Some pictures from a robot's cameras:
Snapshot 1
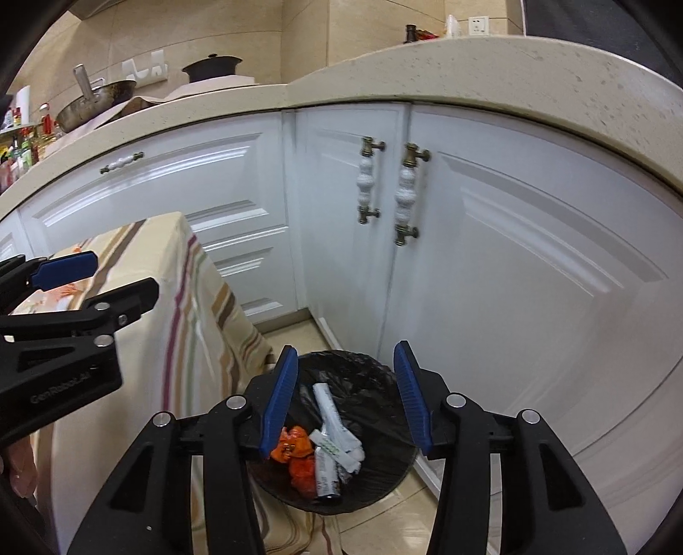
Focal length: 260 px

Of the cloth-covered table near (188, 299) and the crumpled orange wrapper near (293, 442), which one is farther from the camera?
The crumpled orange wrapper.

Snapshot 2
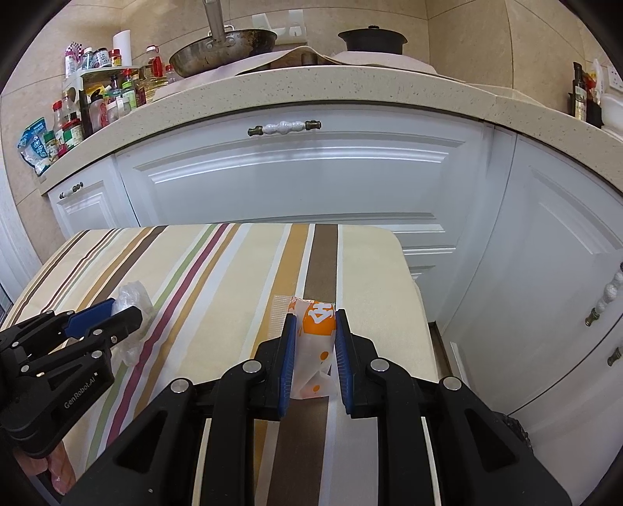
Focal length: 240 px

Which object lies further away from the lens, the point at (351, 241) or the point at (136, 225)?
The point at (136, 225).

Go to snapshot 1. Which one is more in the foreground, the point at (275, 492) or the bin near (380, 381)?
The point at (275, 492).

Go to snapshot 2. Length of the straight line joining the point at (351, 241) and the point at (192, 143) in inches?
About 13.1 inches.

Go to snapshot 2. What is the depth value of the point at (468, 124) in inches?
About 12.9 inches.

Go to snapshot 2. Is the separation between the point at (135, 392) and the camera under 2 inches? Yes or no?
No.

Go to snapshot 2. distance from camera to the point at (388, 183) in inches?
About 16.6 inches.

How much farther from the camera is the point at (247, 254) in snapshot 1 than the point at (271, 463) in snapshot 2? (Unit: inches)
22.8 inches.

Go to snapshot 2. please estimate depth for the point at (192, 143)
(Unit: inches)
About 14.0 inches.

